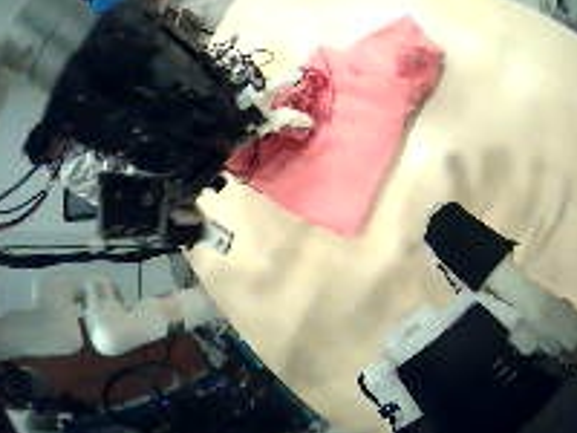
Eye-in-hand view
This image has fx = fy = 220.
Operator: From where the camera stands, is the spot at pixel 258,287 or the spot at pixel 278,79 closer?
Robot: The spot at pixel 278,79.
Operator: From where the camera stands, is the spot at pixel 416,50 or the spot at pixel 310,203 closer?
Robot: The spot at pixel 416,50.
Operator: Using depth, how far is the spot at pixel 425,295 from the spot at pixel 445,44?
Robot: 335 millimeters.
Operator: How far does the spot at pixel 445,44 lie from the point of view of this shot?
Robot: 186 millimeters.
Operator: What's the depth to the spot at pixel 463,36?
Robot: 168 millimeters.
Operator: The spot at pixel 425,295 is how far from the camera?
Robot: 241 millimeters.
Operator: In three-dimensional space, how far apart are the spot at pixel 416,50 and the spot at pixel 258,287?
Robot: 440 millimeters.
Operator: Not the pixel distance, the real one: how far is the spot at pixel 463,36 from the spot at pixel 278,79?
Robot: 264 millimeters.
